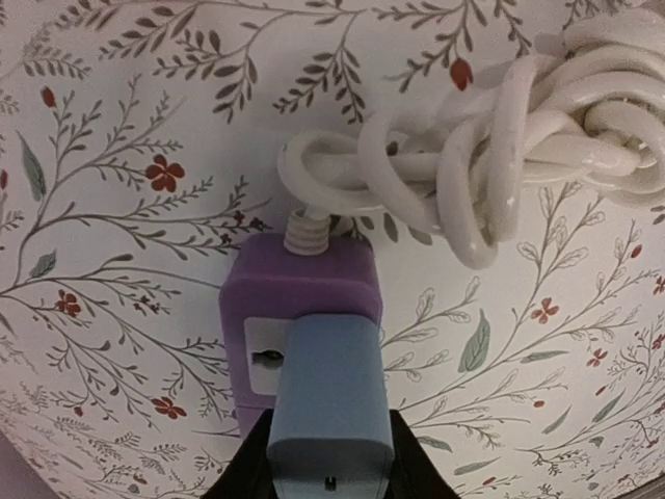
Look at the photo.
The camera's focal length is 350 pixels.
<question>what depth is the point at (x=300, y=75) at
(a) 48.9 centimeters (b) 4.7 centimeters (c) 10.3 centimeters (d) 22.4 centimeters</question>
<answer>(c) 10.3 centimeters</answer>
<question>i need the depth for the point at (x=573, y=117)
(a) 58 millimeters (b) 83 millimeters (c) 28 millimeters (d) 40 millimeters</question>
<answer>(b) 83 millimeters</answer>
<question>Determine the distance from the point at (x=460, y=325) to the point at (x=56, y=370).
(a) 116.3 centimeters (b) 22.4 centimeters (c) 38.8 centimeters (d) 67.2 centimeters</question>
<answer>(b) 22.4 centimeters</answer>
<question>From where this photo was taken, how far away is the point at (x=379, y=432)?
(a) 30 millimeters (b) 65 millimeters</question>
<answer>(b) 65 millimeters</answer>
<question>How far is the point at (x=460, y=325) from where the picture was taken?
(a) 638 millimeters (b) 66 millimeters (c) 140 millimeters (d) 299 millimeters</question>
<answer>(c) 140 millimeters</answer>
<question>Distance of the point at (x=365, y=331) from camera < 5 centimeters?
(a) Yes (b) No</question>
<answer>(b) No</answer>
